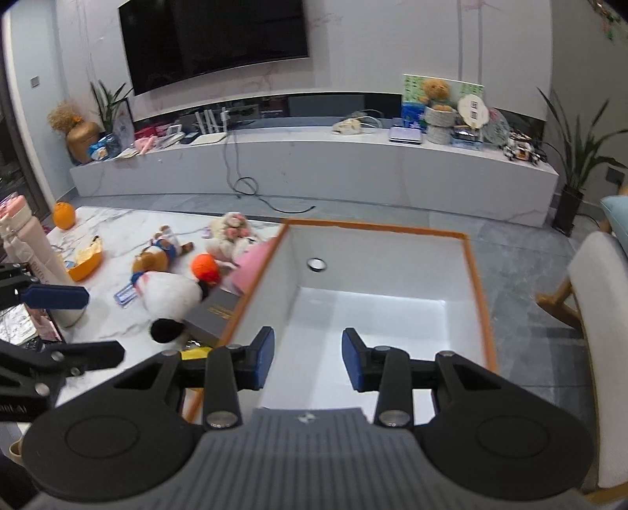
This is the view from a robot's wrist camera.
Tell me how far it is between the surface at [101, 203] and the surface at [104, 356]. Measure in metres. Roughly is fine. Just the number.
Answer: 2.34
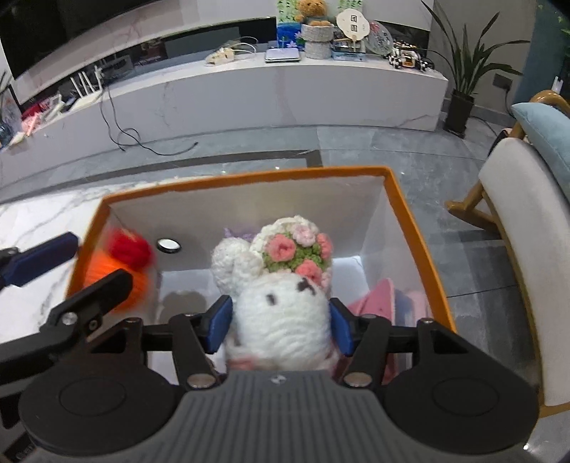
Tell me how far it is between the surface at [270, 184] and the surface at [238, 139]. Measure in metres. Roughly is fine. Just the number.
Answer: 1.03
